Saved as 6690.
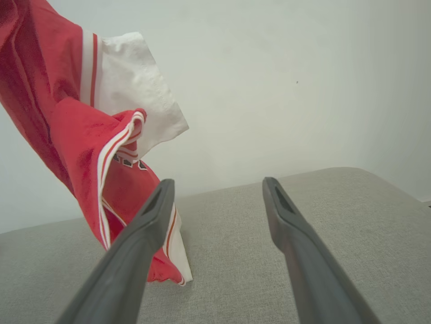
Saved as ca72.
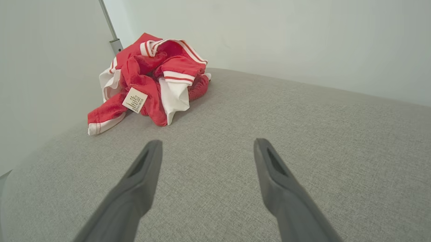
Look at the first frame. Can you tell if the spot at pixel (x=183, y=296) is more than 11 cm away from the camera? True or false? True
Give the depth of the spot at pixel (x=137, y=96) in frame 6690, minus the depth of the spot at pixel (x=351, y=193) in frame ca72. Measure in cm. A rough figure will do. 8
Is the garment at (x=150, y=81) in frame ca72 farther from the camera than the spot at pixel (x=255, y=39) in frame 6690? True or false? False
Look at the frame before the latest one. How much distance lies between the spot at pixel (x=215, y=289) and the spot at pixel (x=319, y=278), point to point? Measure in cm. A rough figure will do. 25
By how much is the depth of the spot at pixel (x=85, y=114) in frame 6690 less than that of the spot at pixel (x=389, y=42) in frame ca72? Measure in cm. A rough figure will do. 23
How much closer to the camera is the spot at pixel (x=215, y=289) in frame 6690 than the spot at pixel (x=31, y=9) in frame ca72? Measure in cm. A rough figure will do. 52
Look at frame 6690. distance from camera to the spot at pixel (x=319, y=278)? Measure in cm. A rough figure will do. 6
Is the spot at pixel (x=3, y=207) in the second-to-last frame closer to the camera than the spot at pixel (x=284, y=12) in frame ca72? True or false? False
